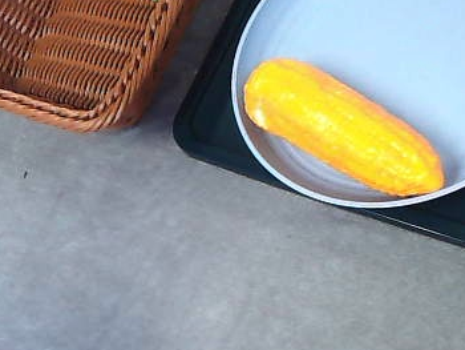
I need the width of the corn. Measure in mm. 44
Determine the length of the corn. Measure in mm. 129
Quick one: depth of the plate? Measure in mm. 376
